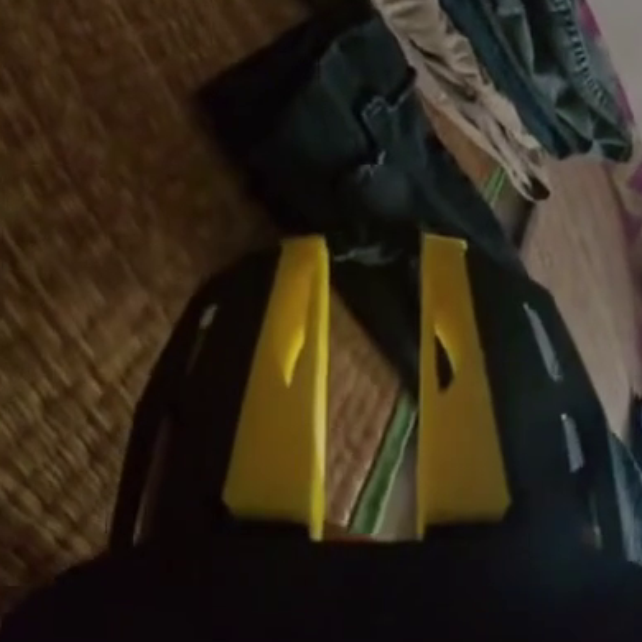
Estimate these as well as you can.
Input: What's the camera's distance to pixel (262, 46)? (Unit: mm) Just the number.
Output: 233
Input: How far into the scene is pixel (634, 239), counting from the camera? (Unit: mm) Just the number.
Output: 2156
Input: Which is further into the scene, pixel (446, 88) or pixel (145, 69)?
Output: pixel (446, 88)
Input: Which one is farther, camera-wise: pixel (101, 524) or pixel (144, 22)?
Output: pixel (144, 22)
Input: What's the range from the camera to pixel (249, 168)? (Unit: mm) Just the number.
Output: 214
